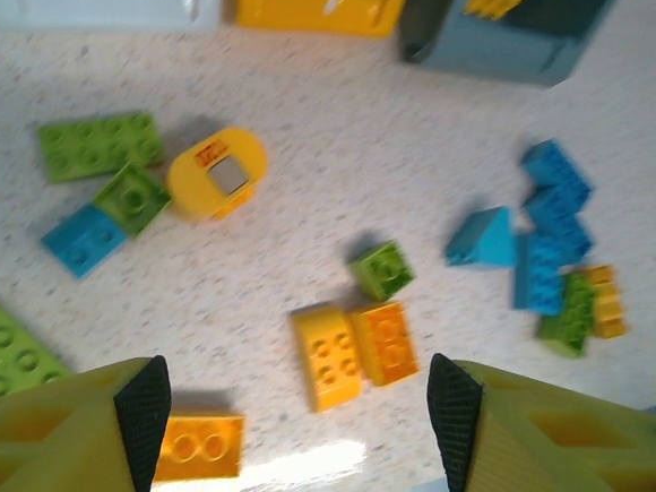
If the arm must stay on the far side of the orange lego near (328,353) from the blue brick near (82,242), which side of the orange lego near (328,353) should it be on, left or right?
right
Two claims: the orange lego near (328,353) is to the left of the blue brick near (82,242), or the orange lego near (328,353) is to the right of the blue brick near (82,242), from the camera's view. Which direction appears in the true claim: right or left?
right
